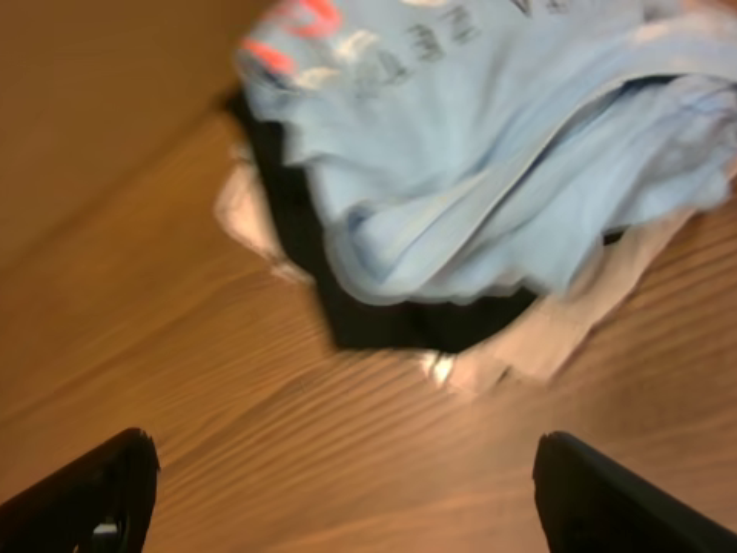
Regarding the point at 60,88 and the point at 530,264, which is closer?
the point at 530,264

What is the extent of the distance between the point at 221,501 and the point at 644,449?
1.074 ft

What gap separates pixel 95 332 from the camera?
1.596ft

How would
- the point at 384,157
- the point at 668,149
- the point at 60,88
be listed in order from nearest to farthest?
the point at 668,149
the point at 384,157
the point at 60,88

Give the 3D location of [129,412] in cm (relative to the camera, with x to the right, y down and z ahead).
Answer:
(-22.9, 13.0, 46.5)

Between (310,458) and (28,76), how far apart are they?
344 millimetres

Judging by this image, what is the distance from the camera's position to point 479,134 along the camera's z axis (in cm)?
18.6

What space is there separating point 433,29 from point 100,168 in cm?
37.6

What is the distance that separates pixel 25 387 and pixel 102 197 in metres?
0.23

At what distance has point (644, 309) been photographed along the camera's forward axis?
32.0 centimetres

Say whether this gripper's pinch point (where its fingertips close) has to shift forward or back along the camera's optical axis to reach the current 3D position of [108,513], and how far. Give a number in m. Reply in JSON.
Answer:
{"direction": "back", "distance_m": 0.019}

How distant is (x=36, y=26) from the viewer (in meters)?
0.29

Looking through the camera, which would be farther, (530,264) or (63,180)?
(63,180)

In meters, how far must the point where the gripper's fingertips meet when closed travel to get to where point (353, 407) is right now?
0.30

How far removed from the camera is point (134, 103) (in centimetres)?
39.6

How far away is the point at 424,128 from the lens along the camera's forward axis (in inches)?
7.75

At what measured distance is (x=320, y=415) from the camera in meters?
0.39

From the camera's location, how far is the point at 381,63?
20.4 centimetres

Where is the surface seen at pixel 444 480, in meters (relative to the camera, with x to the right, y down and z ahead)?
(0.054, 0.145, 0.358)

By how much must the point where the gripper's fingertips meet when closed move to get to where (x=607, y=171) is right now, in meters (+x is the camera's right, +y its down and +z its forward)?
(0.082, -0.068, 0.069)

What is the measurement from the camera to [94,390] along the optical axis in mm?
483

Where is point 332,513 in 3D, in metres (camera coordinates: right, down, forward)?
(-0.028, 0.185, 0.386)

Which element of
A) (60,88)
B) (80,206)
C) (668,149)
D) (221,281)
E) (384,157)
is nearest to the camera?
(668,149)

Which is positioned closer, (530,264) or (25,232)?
(530,264)

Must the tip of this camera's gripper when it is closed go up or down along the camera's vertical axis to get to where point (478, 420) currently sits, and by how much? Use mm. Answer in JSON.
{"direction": "down", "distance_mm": 66}

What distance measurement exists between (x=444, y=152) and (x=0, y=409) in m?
0.59

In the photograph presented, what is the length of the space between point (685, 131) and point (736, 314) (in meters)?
0.19
